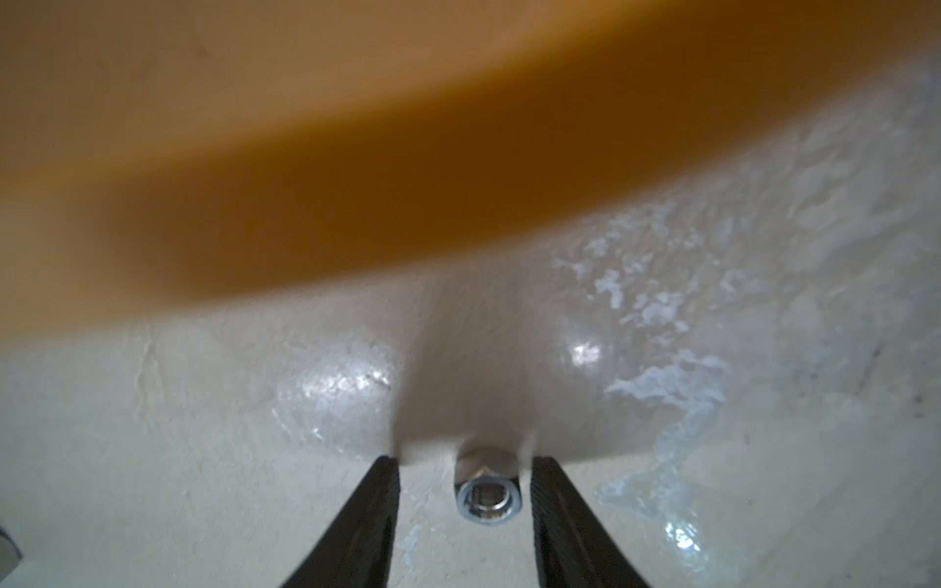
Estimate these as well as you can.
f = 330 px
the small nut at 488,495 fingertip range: 10 mm
